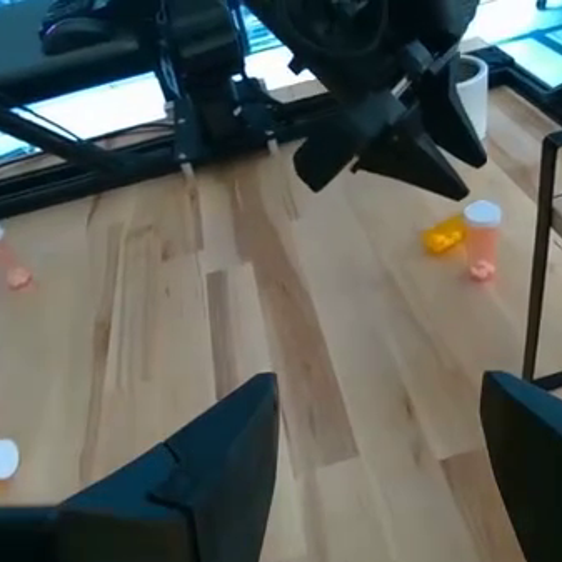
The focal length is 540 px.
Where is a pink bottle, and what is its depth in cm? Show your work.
Pixel: (481, 210)
Edge pixels: (483, 200), (483, 281)
Span in the image = 281 − 200 = 81 px
True span ≈ 6.6 cm
Depth = focal length × true span ÷ span in the image = 540 × 6.6 ÷ 81 = 44.0 cm
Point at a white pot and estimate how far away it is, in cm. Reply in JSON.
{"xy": [472, 72], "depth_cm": 57.2}
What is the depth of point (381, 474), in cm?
33.1
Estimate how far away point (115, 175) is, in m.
0.66
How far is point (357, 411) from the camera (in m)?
0.37
